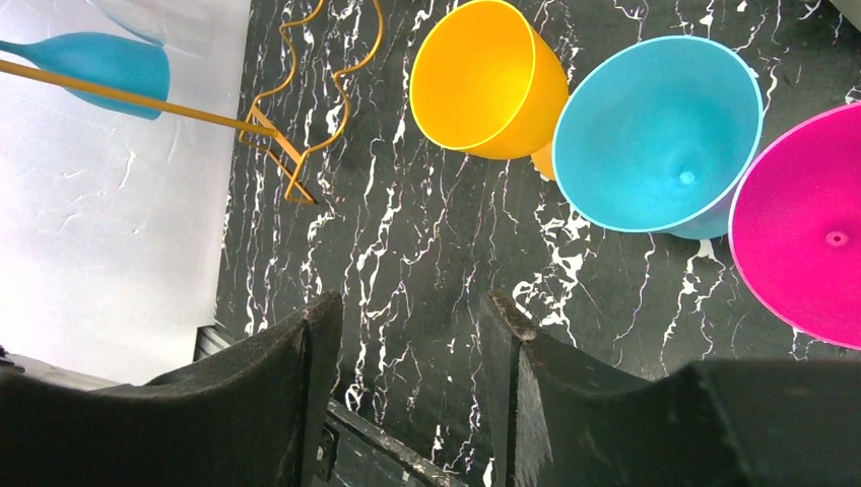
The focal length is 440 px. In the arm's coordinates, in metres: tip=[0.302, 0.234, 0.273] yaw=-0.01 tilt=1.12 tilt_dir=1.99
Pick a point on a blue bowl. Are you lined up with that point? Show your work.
Blue bowl: pixel (656, 137)
Spot straight below the gripper: (629, 289)
Error right in the picture ≈ 0.044 m
Error up in the picture ≈ 0.090 m
Picture right, in the arm's axes = (cos(yaw), sin(yaw)) = (cos(-0.01), sin(-0.01)) = (1.000, -0.010)
Picture up, in the arm's axes = (-sin(yaw), cos(yaw)) = (0.010, 1.000)
Move = error right × picture right + error up × picture up = 0.044 × (1.000, -0.010) + 0.090 × (0.010, 1.000) = (0.045, 0.090) m
New position = tip + move = (0.302, 0.234) + (0.045, 0.090) = (0.347, 0.324) m
Distance to move = √(0.045² + 0.090²) = 0.101 m
Lined up (within 0.02 m)? 0.101 ≥ 0.02, so no
